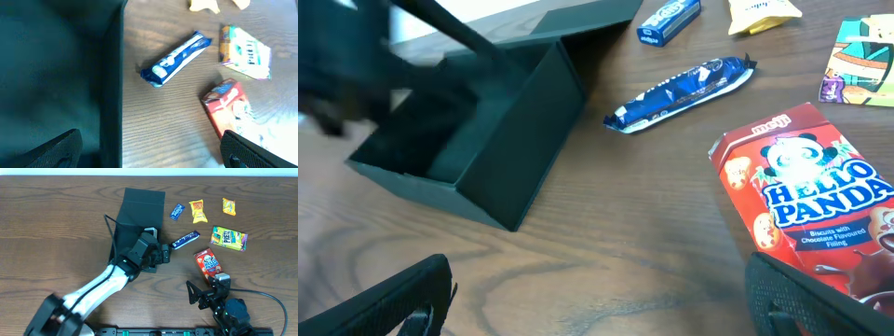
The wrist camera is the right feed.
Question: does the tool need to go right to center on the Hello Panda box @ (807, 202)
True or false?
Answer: True.

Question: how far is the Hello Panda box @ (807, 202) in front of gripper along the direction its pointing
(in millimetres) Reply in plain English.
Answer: The axial distance from the jaws to the Hello Panda box @ (807, 202) is 70 mm.

